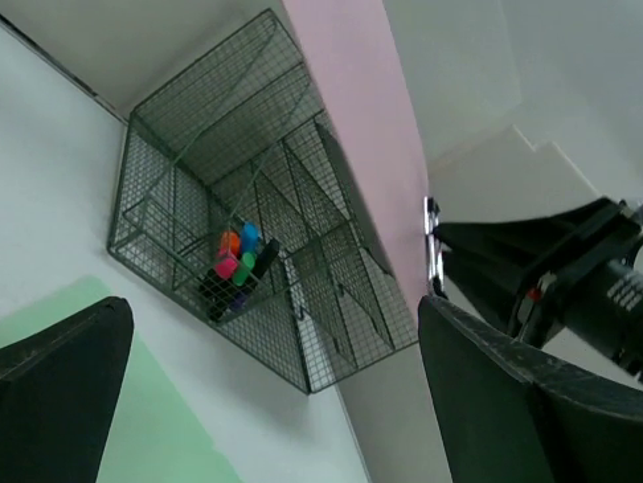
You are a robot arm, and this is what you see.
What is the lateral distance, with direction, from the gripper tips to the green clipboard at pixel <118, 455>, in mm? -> 129 to the left
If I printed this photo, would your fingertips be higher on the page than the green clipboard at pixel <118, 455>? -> yes
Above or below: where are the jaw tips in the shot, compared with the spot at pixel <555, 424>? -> above
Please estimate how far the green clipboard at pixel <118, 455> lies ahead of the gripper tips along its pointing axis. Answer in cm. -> 4.6
